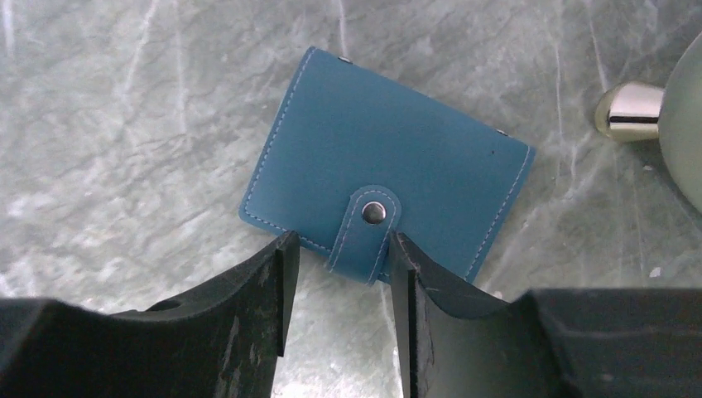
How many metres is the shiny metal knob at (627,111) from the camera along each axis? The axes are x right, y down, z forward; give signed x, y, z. (0.111, -0.035, 0.146)
